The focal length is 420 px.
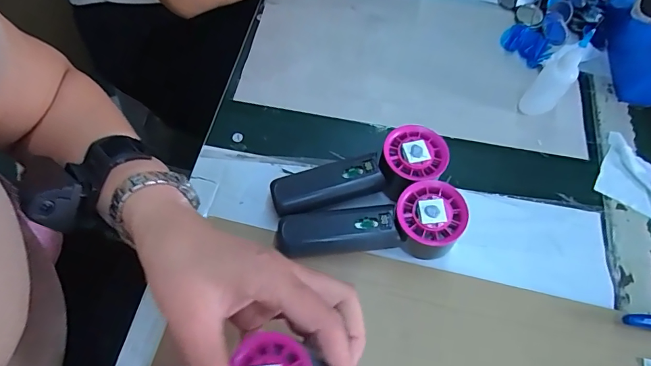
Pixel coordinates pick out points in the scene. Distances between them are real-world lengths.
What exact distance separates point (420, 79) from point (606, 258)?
26.1 centimetres

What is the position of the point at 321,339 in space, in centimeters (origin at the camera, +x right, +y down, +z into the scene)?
(-0.2, 9.0, 24.3)

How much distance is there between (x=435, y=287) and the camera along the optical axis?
14.31 inches

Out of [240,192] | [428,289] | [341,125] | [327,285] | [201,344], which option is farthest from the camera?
[341,125]

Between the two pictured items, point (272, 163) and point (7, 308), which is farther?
point (272, 163)

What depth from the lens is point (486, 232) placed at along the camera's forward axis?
395mm

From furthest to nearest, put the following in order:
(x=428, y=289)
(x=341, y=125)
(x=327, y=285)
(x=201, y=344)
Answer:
(x=341, y=125), (x=428, y=289), (x=327, y=285), (x=201, y=344)

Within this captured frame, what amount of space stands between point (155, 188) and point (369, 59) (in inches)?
11.83

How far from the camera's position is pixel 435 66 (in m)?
0.496

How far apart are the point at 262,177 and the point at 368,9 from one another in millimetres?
267

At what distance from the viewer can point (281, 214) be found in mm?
371

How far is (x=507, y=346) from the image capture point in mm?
349

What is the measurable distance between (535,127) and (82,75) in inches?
17.71

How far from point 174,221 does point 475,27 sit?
1.451 feet

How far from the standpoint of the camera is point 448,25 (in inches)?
20.38

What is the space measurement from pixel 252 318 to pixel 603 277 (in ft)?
1.034

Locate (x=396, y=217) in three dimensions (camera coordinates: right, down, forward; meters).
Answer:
(0.059, 0.029, 0.352)

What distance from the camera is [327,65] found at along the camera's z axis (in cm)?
48.5

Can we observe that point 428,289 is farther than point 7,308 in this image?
Yes

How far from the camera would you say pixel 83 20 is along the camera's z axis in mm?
628

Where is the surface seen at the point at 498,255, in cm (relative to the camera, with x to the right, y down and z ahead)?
(15.8, 6.6, 38.5)

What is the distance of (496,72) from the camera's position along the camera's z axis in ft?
1.630

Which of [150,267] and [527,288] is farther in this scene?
[527,288]
